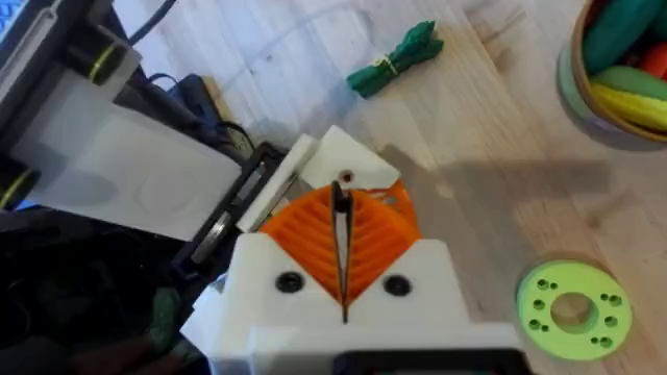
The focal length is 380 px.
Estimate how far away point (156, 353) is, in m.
1.34
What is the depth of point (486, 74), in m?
0.37
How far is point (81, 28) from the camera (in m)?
0.15
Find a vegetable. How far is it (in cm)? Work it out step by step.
Pixel: (393, 60)
Edges: (353, 89), (435, 34)
Span in pixels = √((435 − 353)² + (89 − 34)²) = 99 px
Physical span ≈ 9.6 cm
Distance from the camera = focal length × physical span / span in pixels = 380 × 9.6 / 99 = 36.8 cm
